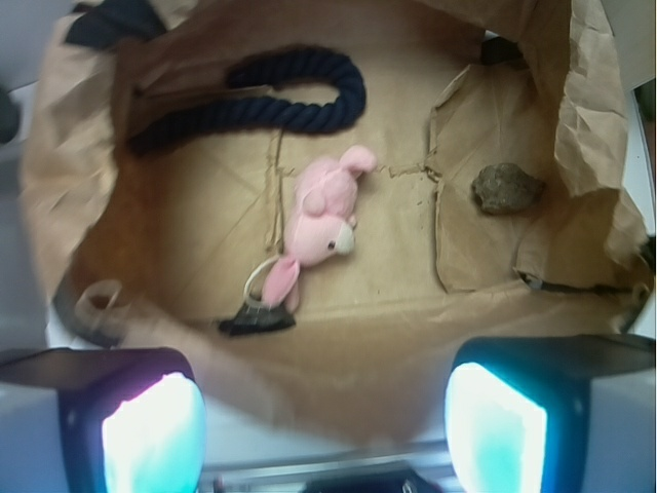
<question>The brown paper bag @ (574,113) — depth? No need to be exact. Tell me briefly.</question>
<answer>The range from the camera to the brown paper bag @ (574,113) is 0.13 metres.</answer>
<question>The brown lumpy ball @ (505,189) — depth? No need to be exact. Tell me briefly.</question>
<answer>The range from the camera to the brown lumpy ball @ (505,189) is 0.20 metres.</answer>
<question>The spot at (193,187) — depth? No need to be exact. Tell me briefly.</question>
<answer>The range from the camera to the spot at (193,187) is 0.22 metres.</answer>
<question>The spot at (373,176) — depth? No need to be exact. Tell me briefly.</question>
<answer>The range from the camera to the spot at (373,176) is 0.23 metres.</answer>
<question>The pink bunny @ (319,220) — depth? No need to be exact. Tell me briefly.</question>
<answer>The range from the camera to the pink bunny @ (319,220) is 0.19 metres.</answer>
